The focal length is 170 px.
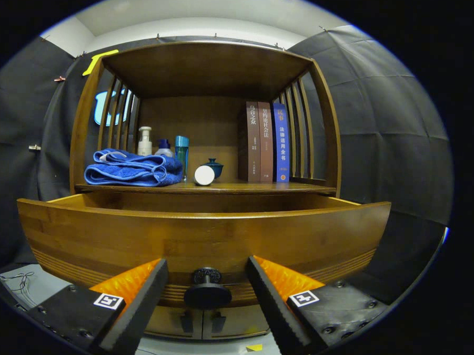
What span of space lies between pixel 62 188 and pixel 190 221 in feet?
4.244

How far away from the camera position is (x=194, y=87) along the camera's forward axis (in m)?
0.519

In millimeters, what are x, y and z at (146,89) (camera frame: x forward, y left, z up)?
(474, 299, 370)

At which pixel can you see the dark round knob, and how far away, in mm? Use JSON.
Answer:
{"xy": [207, 290], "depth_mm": 95}

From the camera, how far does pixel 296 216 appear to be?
5.78 inches

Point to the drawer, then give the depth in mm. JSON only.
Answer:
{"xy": [202, 239], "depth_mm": 131}

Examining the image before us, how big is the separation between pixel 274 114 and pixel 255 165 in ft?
0.617

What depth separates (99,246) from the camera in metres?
0.112

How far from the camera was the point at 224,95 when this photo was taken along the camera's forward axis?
0.596 m

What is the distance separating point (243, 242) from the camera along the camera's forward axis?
0.138 metres

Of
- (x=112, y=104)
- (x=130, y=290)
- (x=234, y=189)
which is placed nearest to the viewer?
(x=130, y=290)

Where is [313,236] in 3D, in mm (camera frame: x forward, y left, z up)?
(153, -80, -66)

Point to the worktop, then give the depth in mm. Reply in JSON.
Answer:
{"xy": [234, 188], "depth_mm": 294}

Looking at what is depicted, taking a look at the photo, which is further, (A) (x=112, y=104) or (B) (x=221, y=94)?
(B) (x=221, y=94)

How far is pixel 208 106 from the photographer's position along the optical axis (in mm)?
605

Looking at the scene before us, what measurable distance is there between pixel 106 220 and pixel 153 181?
0.162 m

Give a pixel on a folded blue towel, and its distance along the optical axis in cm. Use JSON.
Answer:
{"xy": [131, 169], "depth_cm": 26.4}

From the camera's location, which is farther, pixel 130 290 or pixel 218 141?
pixel 218 141

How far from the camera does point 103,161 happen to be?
0.257 m

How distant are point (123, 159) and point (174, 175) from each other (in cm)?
11.7

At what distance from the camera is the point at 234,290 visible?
13.8 centimetres
